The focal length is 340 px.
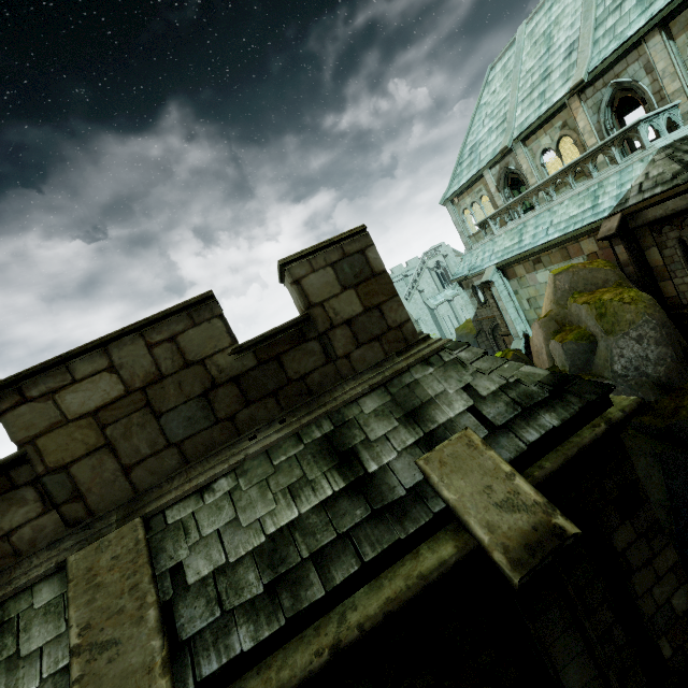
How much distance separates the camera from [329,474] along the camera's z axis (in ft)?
13.4

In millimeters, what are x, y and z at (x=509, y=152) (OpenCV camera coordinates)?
(9249, -10755, 19281)

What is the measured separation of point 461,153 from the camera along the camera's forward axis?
79.4 feet

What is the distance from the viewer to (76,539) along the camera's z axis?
389 cm

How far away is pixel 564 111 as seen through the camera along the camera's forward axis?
15961 mm

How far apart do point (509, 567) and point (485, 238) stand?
67.8 feet

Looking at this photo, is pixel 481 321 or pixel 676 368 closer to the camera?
pixel 676 368

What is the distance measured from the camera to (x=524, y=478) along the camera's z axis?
366 cm

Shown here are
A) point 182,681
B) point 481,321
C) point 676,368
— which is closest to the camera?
point 182,681

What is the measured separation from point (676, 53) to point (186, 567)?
2014 centimetres

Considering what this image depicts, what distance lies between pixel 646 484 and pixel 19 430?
14.7 metres

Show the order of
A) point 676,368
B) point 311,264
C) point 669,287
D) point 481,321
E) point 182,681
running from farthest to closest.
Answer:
point 481,321 > point 669,287 > point 676,368 > point 311,264 > point 182,681

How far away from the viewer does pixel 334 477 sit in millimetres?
4047

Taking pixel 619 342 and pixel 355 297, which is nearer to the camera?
pixel 355 297

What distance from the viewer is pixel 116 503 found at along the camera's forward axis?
4070 millimetres

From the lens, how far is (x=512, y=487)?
3.61m

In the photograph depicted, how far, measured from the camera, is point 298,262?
4.75 meters

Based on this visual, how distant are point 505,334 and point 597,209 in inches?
365

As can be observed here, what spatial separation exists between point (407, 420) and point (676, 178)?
43.5ft

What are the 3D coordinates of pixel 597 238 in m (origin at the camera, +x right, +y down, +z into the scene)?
(9.64, -4.03, 13.09)

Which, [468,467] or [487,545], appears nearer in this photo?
[487,545]

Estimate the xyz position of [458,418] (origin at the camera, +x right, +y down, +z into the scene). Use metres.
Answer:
(1.45, 0.95, 4.35)

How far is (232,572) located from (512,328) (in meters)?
19.7
